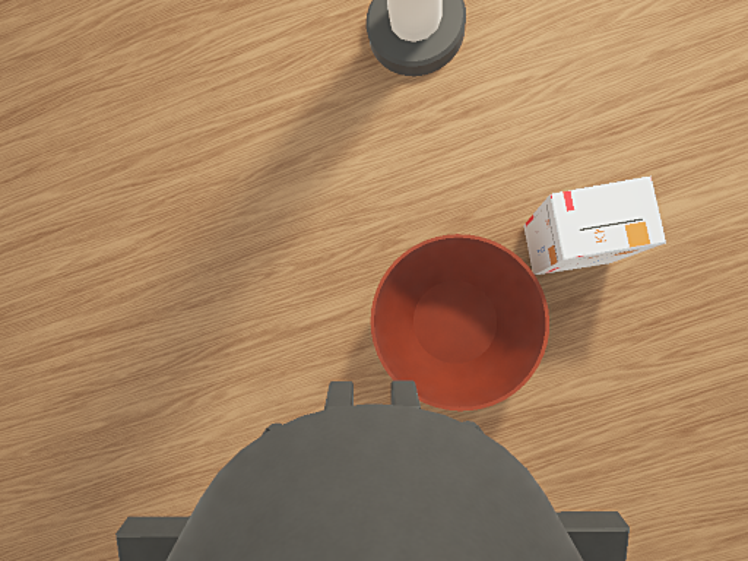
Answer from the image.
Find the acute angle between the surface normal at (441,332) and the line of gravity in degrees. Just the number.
0

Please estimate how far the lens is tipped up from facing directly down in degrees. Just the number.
9

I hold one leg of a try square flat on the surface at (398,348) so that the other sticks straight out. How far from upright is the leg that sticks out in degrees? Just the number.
63

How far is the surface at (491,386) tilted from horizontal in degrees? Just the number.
71

